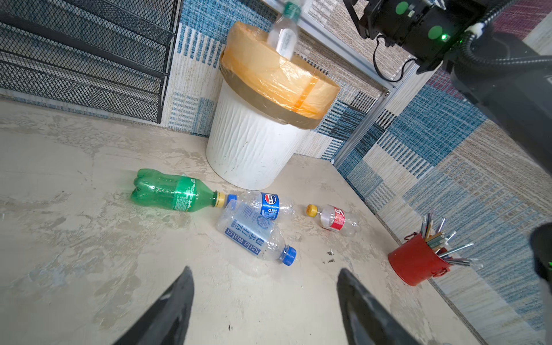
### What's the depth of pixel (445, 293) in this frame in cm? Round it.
60 centimetres.

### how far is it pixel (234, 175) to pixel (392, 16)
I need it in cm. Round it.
Somewhere around 40 centimetres.

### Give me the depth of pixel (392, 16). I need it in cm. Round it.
29 centimetres from the camera.

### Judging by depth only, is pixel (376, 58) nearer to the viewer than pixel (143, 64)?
No

